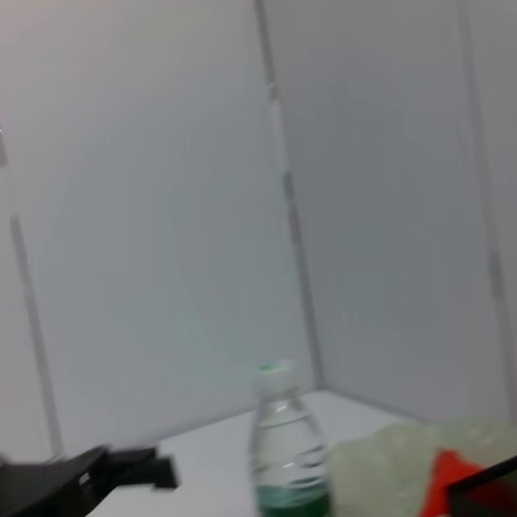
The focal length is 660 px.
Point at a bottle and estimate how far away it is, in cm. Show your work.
Pixel: (288, 449)
Endpoints: (251, 446), (321, 440)
Size in pixels = sqrt((321 - 251)**2 + (446 - 440)**2) = 70 px
Actual size ~ 5.3 cm
Depth = focal length * actual size / size in pixels = 660 * 5.3 / 70 = 50.0 cm
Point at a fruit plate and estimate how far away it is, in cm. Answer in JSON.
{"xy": [382, 471], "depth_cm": 63.9}
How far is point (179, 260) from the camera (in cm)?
96.3
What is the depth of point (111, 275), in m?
0.926
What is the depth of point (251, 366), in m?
1.009
